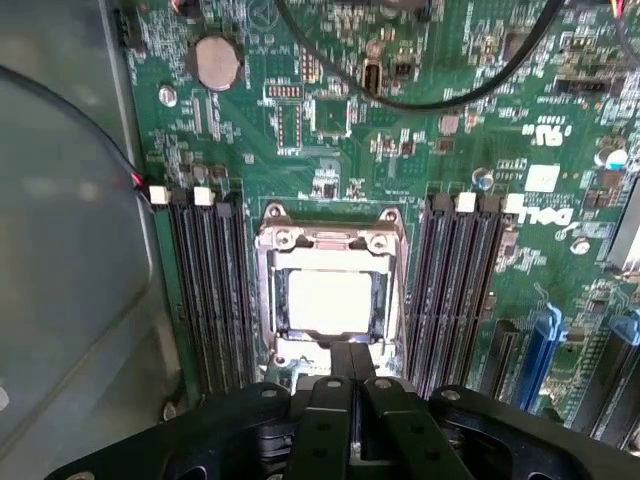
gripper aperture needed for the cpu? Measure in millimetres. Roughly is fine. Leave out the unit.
43
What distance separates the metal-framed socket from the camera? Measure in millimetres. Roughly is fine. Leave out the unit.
202
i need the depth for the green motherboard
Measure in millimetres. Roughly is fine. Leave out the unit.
175
